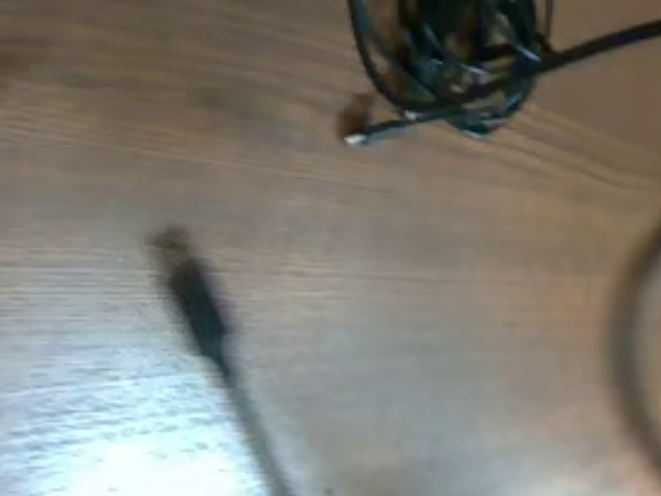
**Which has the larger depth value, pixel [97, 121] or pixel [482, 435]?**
pixel [482, 435]

